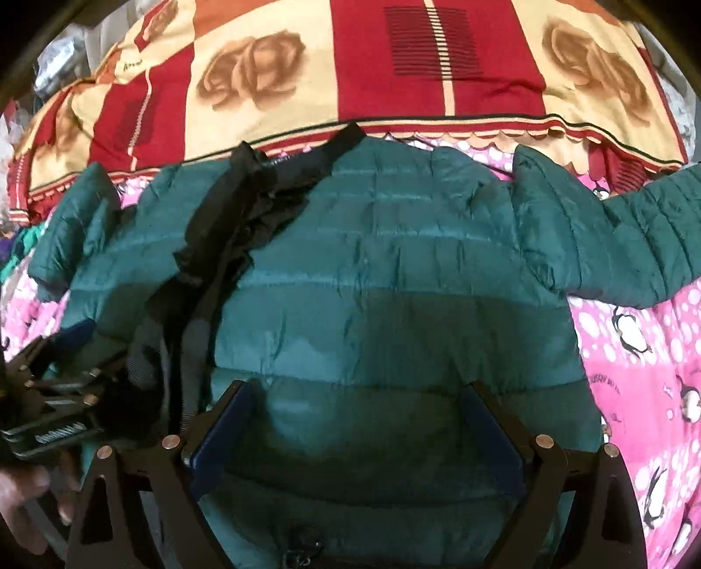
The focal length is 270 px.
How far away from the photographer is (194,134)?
1.032ft

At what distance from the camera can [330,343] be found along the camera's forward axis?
0.393 ft

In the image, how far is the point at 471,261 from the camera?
148mm

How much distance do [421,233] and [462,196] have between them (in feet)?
0.237

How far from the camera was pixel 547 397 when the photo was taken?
0.323 ft

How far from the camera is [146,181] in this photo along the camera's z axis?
1.155 ft

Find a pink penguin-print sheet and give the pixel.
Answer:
[635, 350]

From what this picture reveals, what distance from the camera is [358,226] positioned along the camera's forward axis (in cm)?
17.5

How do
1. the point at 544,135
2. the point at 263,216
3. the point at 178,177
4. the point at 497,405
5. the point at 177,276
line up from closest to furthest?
the point at 497,405, the point at 177,276, the point at 263,216, the point at 544,135, the point at 178,177

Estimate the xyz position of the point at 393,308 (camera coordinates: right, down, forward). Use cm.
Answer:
(1.9, -0.1, 13.0)

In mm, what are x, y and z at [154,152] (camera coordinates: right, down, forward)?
(-358, -284, 324)

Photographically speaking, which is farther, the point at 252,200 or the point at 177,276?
the point at 252,200

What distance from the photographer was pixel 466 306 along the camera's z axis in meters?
0.130

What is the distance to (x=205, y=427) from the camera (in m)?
0.077

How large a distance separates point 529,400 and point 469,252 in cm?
9.4

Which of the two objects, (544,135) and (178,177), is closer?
(544,135)

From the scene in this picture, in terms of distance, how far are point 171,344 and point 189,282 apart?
0.138 ft

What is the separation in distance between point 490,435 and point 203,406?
120mm
